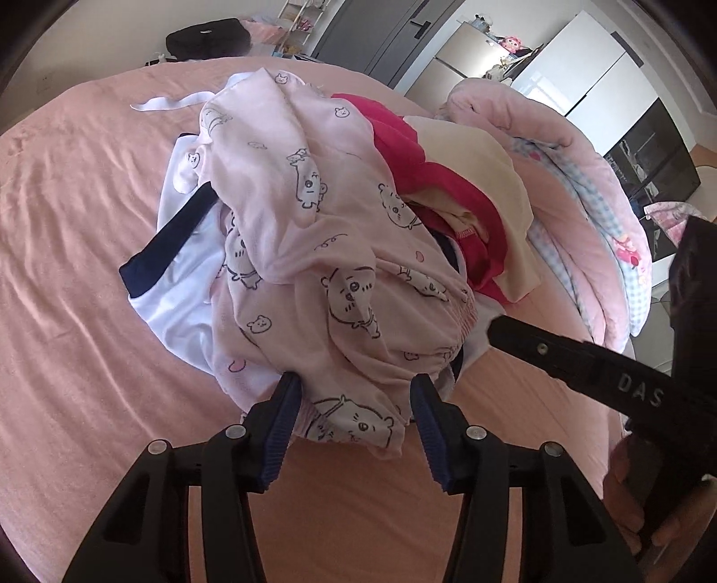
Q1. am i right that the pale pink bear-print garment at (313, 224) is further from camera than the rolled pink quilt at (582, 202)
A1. nope

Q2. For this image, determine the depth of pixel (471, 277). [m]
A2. 0.280 metres

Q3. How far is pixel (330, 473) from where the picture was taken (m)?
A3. 0.135 metres

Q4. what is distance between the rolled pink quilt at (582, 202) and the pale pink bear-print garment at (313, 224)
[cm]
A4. 81.0 centimetres

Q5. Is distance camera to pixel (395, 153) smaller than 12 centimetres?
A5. nope

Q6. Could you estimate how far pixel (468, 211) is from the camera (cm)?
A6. 24.5 centimetres

